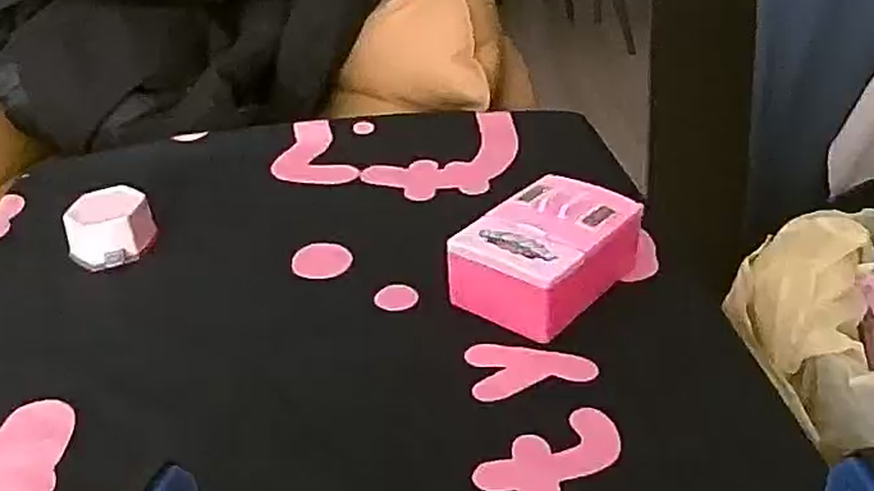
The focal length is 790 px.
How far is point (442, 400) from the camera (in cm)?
40.3
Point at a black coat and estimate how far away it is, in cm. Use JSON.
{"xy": [184, 26], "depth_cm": 78.8}
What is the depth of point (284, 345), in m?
0.439
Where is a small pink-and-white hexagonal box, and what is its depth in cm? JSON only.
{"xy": [110, 228], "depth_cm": 49.6}
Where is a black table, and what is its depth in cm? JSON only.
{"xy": [261, 435], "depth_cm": 37.6}
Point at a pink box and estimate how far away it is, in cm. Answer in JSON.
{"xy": [545, 249], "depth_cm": 44.4}
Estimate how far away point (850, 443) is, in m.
0.377
